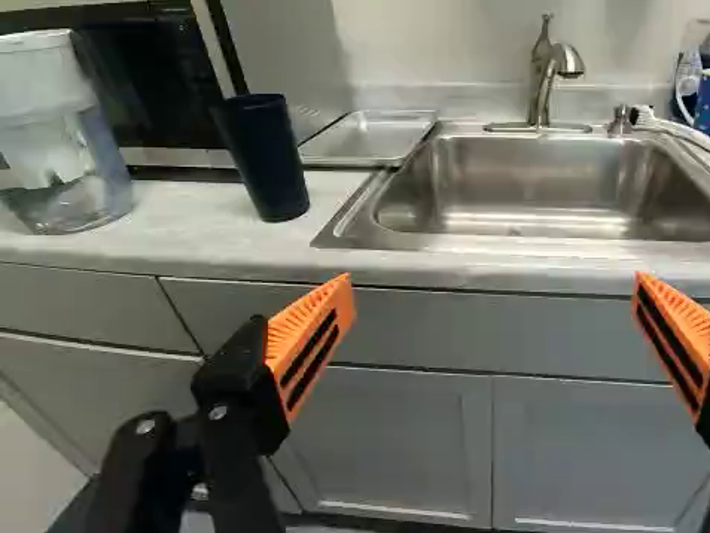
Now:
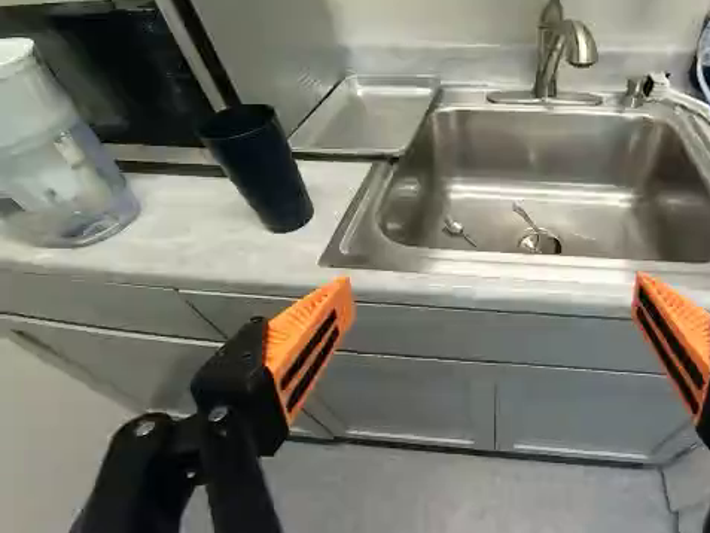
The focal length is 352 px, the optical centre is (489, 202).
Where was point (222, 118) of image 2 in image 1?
[234, 100]
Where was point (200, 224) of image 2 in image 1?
[193, 216]
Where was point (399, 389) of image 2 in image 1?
[384, 421]
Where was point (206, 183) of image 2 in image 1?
[207, 186]
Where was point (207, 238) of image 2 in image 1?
[198, 228]
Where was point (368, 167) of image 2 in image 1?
[366, 175]
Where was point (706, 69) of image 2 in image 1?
[685, 98]
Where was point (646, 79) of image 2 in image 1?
[631, 109]
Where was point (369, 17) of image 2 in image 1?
[378, 60]
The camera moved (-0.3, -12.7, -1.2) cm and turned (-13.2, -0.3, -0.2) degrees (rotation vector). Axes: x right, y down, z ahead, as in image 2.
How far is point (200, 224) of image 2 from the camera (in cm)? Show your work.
Match in image 1: (193, 216)
Lens distortion: small
Corrected for the turn = (193, 216) rotated by (13.2, 0.3, 0.2) degrees = (191, 133)
Shift in y = 133 - 224 = -91 px
Pixels from centre = 133 - 202 = -69 px
Depth = (focal length × move down - pixels from centre × move ahead) / shift = (352 × (-12.7) - (-69) × (-1.2)) / (-91) = (-4470.4 - 82.8) / (-91) = -4553.2 / (-91) = 50.0 cm
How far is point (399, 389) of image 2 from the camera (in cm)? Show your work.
Match in image 1: (384, 421)
Lens distortion: small
Corrected for the turn = (384, 421) rotated by (13.2, 0.3, 0.2) degrees = (396, 321)
Shift in y = 321 - 389 = -68 px
Pixels from centre = 321 - 202 = 119 px
Depth = (focal length × move down - pixels from centre × move ahead) / shift = (352 × (-12.7) - 119 × (-1.2)) / (-68) = (-4470.4 - (-142.8)) / (-68) = -4327.6 / (-68) = 63.6 cm
